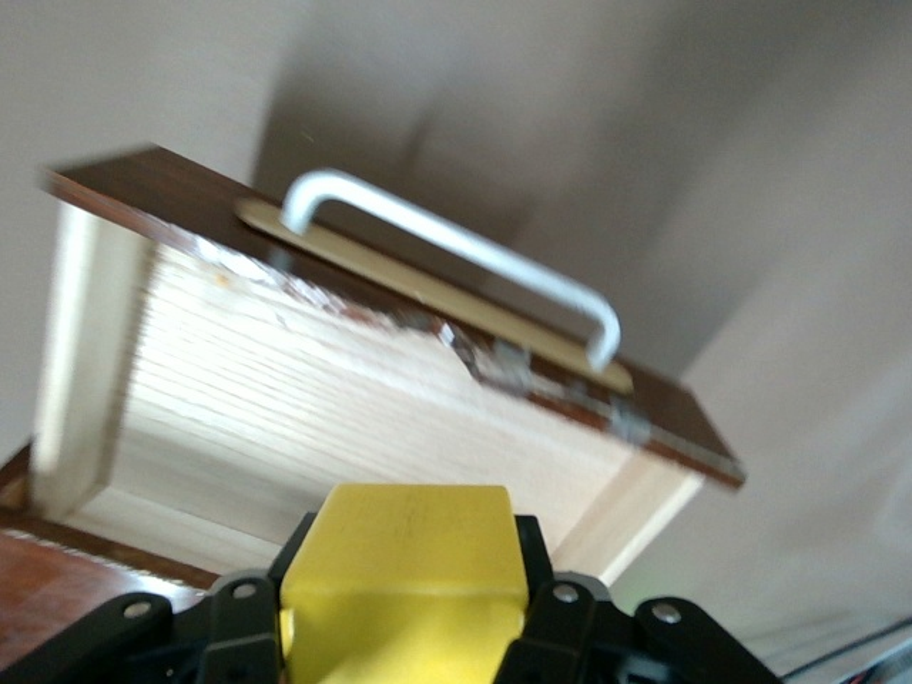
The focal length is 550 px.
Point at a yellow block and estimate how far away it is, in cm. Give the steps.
Location: (403, 587)
Edges: (282, 584), (525, 584)
Size in pixels = 525 − 282 = 243 px
True size ≈ 4.8 cm
Depth = focal length × true size / size in pixels = 550 × 4.8 / 243 = 10.9 cm
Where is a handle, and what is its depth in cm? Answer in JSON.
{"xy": [318, 185], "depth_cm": 23.1}
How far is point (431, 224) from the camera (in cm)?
24.9
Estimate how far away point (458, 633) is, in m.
0.110
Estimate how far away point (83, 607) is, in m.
0.330
